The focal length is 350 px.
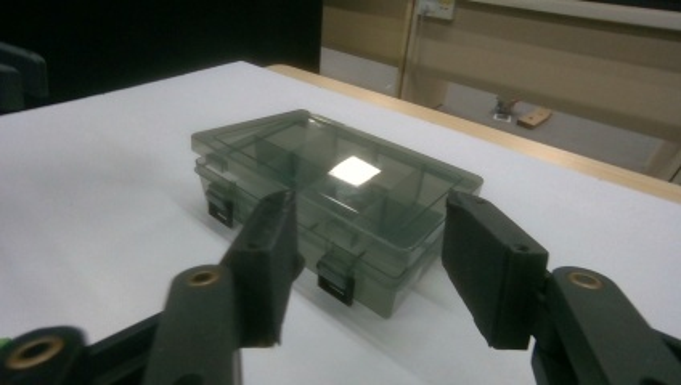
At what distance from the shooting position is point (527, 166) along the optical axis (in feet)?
1.27

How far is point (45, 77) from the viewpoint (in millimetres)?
221

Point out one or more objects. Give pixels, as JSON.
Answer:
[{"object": "box", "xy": [328, 193]}]

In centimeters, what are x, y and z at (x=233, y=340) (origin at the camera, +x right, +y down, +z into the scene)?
(-1.7, 2.4, 5.5)

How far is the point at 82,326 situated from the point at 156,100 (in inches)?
14.14

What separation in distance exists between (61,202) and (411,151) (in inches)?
12.08

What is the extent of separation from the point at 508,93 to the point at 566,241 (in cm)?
149.0

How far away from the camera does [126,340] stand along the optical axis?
61mm

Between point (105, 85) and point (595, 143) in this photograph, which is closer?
point (105, 85)

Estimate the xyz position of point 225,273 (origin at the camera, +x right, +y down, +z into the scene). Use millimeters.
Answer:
(-22, 16, 69)

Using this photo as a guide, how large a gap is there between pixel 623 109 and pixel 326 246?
1.59 metres

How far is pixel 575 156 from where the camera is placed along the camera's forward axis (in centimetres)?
45.8

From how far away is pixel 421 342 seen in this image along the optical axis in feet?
0.69

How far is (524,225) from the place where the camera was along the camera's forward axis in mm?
306

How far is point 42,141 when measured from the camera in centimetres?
37.4

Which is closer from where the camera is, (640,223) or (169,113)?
(640,223)

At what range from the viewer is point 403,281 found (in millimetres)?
203
